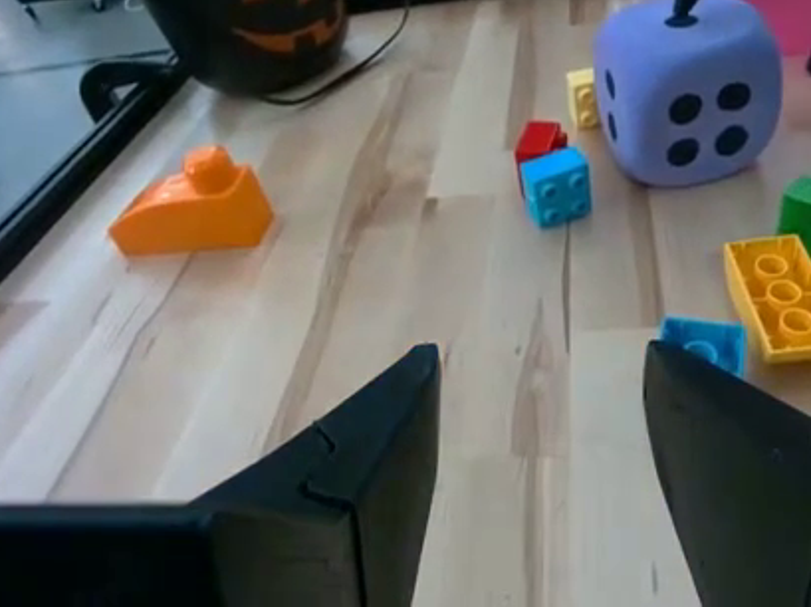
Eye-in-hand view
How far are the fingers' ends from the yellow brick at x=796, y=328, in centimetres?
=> 17.9cm
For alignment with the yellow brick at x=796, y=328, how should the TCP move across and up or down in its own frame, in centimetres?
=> right: 11.0cm and down: 5.7cm
